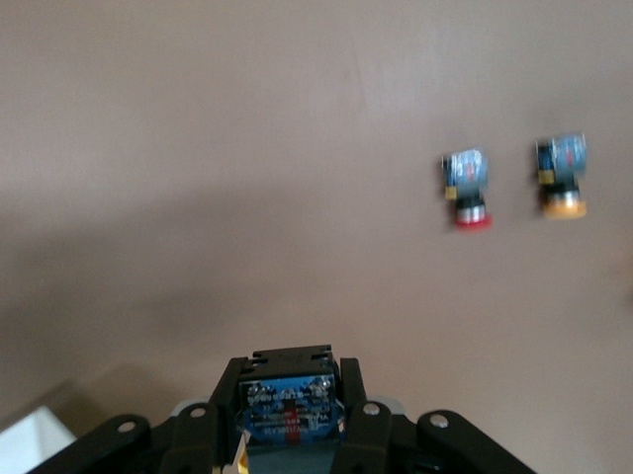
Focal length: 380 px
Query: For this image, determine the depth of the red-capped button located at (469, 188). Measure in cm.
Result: Approximately 37.8 cm.
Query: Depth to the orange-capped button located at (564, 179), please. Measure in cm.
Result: Approximately 38.9 cm.
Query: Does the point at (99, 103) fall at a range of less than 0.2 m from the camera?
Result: No.
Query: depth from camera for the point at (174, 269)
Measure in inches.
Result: Approximately 16.1 in.
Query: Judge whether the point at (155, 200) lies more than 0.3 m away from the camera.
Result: Yes.
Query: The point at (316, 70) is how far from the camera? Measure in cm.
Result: Approximately 37.0 cm.
